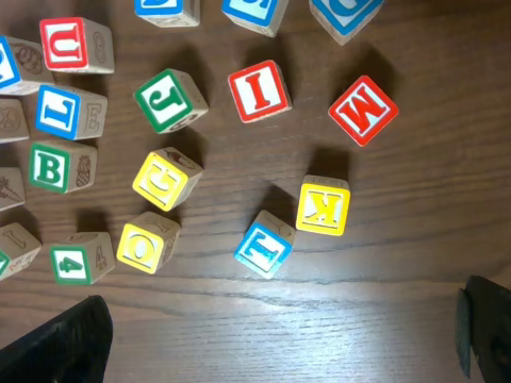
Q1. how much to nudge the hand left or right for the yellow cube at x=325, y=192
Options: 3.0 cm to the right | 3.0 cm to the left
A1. 3.0 cm to the right

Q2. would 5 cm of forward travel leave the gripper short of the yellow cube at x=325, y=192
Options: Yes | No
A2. Yes

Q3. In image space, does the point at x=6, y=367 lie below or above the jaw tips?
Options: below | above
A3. below

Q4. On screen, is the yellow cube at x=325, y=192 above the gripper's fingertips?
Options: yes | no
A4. yes

